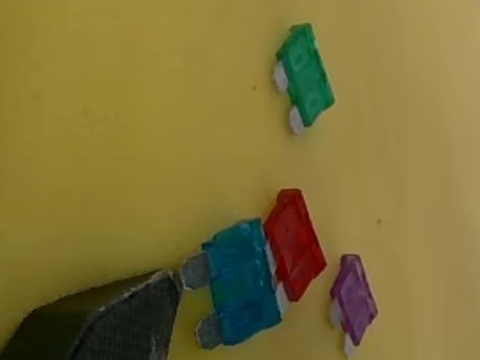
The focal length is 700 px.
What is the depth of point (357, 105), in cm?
19.9
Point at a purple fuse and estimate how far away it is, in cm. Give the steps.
Location: (352, 297)
Endpoints: (353, 255), (353, 352)
Apparent size = 352 - 255 = 97 px
Actual size ≈ 2.3 cm
Depth = focal length * actual size / apparent size = 700 * 2.3 / 97 = 16.6 cm
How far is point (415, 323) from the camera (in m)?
0.227
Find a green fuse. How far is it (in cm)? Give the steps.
Location: (304, 75)
Endpoints: (287, 33), (314, 122)
Apparent size = sqrt((314 - 287)^2 + (122 - 33)^2) = 93 px
Actual size ≈ 2.0 cm
Depth = focal length * actual size / apparent size = 700 * 2.0 / 93 = 15.1 cm
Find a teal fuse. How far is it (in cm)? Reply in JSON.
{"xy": [239, 281], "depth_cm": 11.5}
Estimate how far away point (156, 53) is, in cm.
10.7
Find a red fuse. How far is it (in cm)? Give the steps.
Location: (297, 244)
Endpoints: (282, 189), (305, 293)
Apparent size = sqrt((305 - 282)^2 + (293 - 189)^2) = 107 px
Actual size ≈ 2.2 cm
Depth = focal length * actual size / apparent size = 700 * 2.2 / 107 = 14.4 cm
